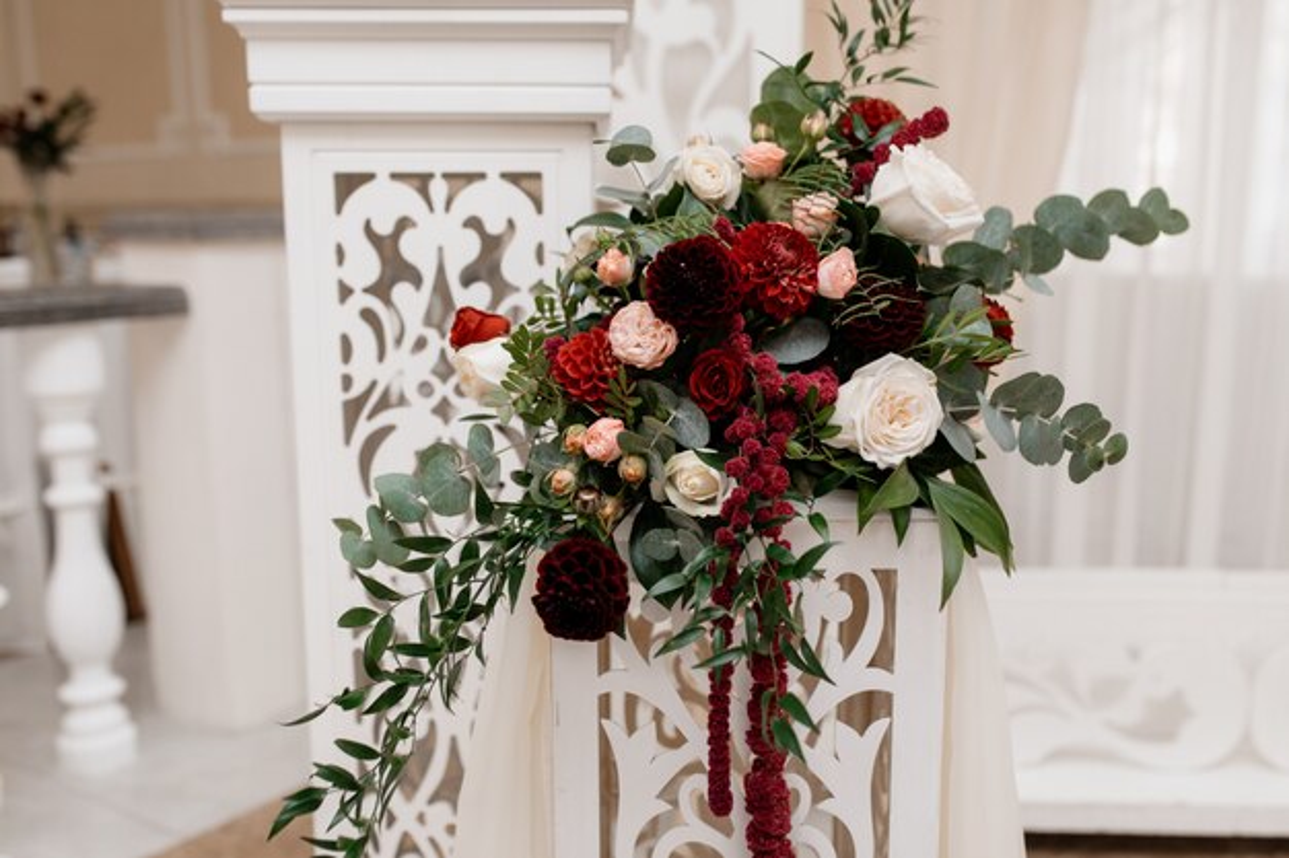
<question>What's the minimum gripper opening that fits around the green leaf at <972, 517>?</question>
<answer>Approximately 0.1 feet.</answer>
<question>0.6 feet wide hole, the dark red dahlia at <581, 589> pass or not
True or false?</question>
<answer>true</answer>
<question>width of the green foliage at <1057, 237>?</question>
<answer>I'd say 0.3 feet.</answer>
